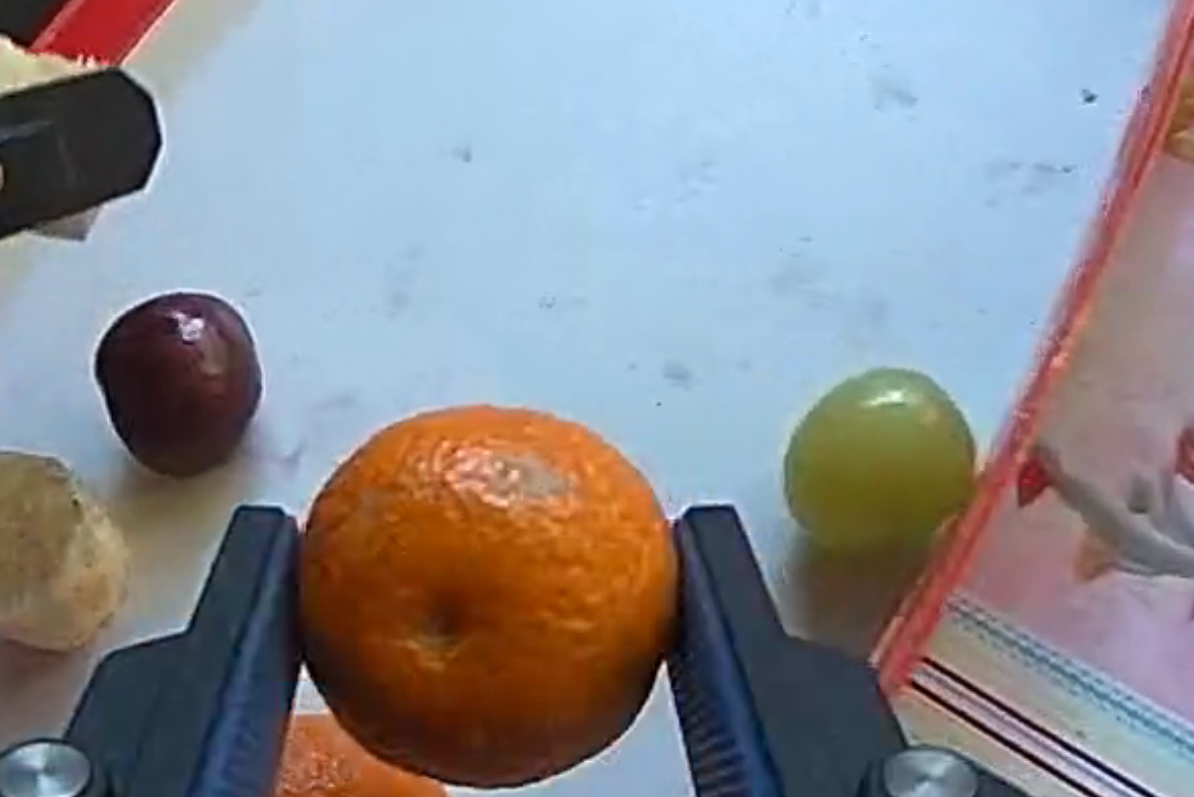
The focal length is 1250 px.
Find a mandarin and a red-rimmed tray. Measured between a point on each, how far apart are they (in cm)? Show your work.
Mandarin: pixel (485, 558), depth ≈ 10.7 cm
Red-rimmed tray: pixel (653, 35), depth ≈ 22.8 cm
Gap in the image plane ≈ 7.3 cm
Depth gap = 22.8 − 10.7 = 12.1 cm
Distance = √(gap in the image plane² + depth gap²) = √(7.3² + 12.1²) = 14.1 cm
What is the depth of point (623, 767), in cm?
15.6
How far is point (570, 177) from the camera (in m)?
0.216
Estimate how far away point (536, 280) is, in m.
0.206
